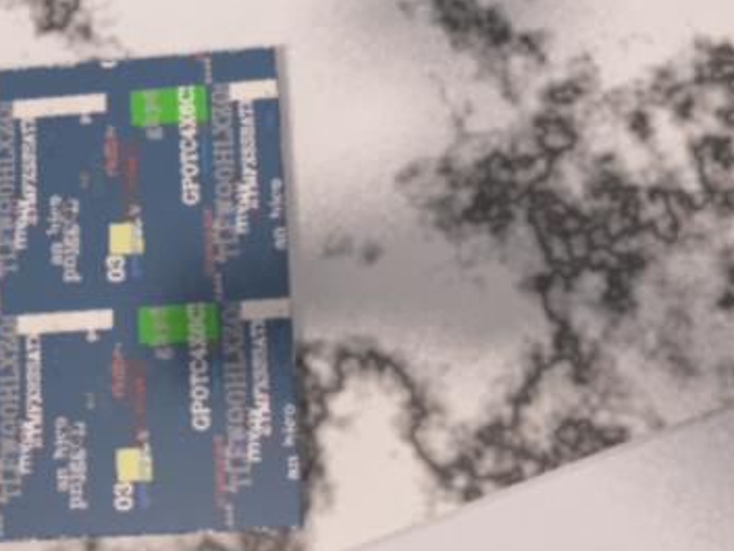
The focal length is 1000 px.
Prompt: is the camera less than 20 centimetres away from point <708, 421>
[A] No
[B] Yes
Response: [A] No

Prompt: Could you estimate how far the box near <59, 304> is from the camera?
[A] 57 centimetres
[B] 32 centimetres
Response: [B] 32 centimetres

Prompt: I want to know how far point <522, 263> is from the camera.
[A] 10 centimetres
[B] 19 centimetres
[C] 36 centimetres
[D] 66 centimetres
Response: [C] 36 centimetres

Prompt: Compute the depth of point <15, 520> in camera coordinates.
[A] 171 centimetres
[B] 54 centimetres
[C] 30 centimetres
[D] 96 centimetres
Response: [C] 30 centimetres

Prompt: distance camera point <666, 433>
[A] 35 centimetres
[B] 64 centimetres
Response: [A] 35 centimetres

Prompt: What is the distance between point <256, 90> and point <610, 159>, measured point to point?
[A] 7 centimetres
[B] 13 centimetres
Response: [B] 13 centimetres

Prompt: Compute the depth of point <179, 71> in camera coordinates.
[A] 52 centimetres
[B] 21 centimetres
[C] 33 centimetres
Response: [C] 33 centimetres

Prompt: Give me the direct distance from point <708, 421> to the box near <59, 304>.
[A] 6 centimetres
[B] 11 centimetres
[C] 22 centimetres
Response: [C] 22 centimetres

